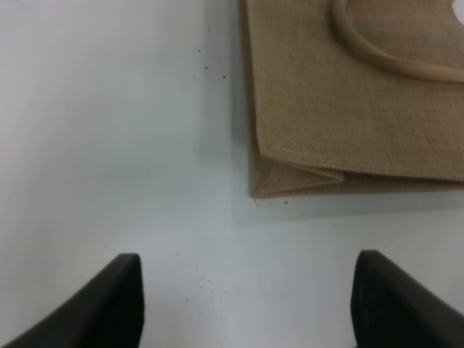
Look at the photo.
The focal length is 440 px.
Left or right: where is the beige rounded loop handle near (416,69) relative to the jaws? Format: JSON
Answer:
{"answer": "right"}
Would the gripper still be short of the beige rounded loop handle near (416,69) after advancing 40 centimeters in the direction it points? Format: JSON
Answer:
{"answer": false}
